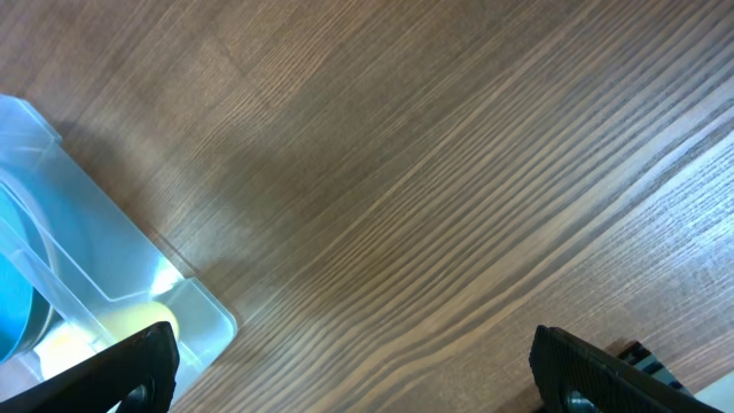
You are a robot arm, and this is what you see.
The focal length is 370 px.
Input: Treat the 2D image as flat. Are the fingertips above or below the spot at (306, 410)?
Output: above
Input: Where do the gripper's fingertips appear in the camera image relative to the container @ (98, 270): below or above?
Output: below
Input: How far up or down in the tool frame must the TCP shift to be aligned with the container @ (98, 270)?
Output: 4.0 inches down
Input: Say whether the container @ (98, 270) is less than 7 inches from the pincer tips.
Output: no
